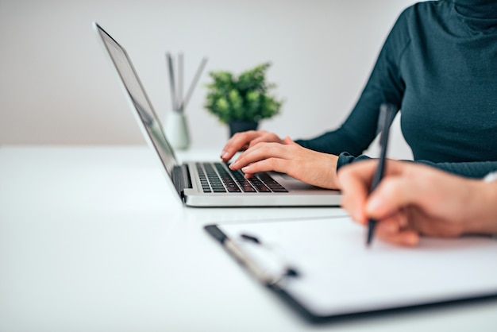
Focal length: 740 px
Prompt: What's the camera's distance to the clipboard metal clip? A rough figure will do.
Response: roughly 69cm

Prompt: Which has the larger depth value, the black pen at (384, 132) or the laptop keyboard?
Response: the laptop keyboard

Prompt: How far into the scene is the point at (478, 173), counting from the camera? A rough figure will do.
Response: roughly 89cm

Prompt: Which of the point at (309, 198) or the point at (69, 284) is the shorter distance from the camera?
Response: the point at (69, 284)

Prompt: please estimate depth for the point at (327, 203)
A rough figure will do.
Response: roughly 92cm

Prompt: The clipboard metal clip at (260, 260) from the laptop keyboard at (234, 179), distance? A rough figure will do.
Response: roughly 35cm

